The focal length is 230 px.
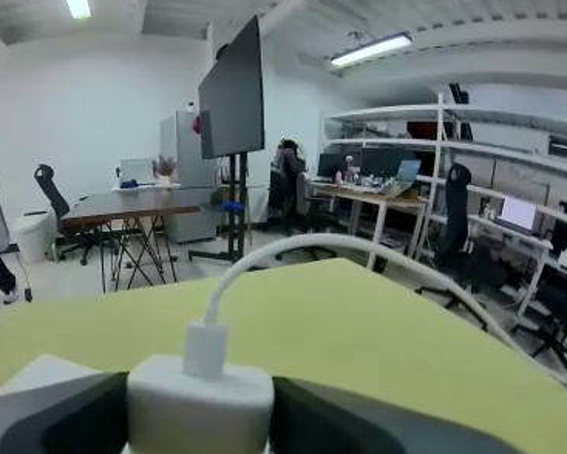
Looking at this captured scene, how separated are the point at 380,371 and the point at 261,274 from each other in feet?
0.73

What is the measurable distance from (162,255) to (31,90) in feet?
8.35

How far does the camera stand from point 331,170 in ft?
12.26

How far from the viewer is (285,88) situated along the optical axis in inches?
133.66

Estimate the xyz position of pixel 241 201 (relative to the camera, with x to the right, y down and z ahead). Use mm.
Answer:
(-309, -199, 1777)

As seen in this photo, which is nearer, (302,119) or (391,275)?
(391,275)

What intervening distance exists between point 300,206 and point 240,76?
4.295 ft

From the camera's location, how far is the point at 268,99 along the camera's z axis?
3239 mm

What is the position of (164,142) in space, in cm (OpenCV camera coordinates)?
(-130.2, -102.5, 241.4)

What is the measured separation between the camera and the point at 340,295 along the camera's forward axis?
0.34 metres

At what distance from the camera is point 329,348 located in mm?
229

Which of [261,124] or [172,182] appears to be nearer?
[261,124]

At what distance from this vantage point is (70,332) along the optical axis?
158 millimetres

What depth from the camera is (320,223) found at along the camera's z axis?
2.36 meters

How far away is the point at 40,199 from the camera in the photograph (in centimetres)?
174.9

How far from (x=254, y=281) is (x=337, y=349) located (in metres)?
0.16

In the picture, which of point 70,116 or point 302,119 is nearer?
point 70,116

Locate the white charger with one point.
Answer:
[201,431]
